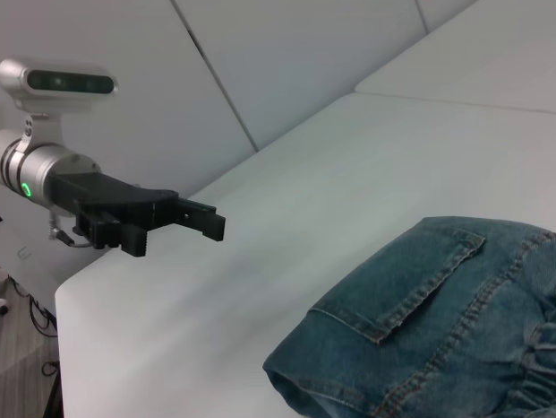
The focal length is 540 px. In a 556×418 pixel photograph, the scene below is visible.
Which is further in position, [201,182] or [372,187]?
[201,182]

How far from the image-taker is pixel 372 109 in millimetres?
850

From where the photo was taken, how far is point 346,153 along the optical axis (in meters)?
0.77

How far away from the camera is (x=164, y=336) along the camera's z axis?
1.962ft

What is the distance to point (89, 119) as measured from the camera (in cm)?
81.5

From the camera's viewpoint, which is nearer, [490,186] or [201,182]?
[490,186]

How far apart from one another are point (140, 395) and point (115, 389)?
0.04m

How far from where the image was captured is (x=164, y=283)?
0.71 m

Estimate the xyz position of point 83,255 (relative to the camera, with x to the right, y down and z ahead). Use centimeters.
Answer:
(-31.8, 7.6, 89.6)

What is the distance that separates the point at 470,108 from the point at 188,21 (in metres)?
0.43

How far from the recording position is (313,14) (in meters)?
0.89

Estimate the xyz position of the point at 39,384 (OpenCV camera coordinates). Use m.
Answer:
(-0.931, 0.686, 2.147)

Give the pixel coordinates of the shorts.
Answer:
[440,337]

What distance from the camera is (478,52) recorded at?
2.695 ft

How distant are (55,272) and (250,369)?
0.53 metres

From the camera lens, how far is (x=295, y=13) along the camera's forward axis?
0.88 m

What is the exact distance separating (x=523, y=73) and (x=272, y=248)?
0.39 m

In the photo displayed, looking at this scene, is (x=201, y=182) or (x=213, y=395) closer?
(x=213, y=395)
